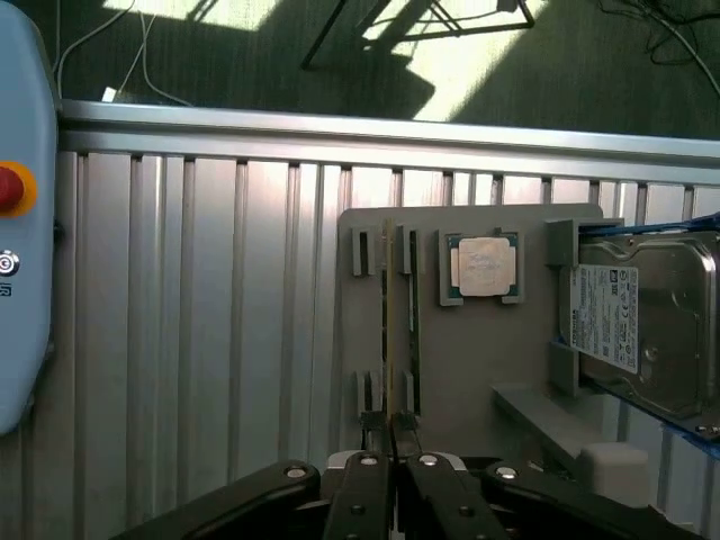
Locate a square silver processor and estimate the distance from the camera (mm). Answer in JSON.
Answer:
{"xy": [486, 268], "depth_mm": 330}

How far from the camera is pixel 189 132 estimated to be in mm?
336

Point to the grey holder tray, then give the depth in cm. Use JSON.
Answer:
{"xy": [484, 371], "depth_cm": 34.8}

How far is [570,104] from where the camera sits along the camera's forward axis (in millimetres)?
1195

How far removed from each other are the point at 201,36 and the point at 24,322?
1081mm

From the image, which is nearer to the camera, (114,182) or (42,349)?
(42,349)

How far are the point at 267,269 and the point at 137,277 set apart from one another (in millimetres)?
100

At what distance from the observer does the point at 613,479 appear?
0.214m

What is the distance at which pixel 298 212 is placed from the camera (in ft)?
1.124

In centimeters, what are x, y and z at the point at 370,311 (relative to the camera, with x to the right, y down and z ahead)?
(0.9, 2.7, 34.0)

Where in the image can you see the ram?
(388,304)

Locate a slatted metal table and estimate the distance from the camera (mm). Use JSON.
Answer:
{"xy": [201, 338], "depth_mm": 342}

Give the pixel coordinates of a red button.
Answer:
(8, 185)

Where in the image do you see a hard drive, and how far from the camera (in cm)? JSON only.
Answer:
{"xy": [641, 325], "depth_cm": 24.8}

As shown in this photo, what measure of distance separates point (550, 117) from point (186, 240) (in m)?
1.146

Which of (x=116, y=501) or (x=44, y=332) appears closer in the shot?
(x=44, y=332)

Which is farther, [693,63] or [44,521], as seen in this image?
[693,63]

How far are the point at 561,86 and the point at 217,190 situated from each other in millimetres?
1169

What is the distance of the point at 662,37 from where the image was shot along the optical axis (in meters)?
1.206

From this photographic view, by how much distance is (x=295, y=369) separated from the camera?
0.346 m

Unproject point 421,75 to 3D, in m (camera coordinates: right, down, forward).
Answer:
(0.166, -0.529, 1.168)

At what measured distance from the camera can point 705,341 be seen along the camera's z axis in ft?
0.679

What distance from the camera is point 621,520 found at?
0.261ft
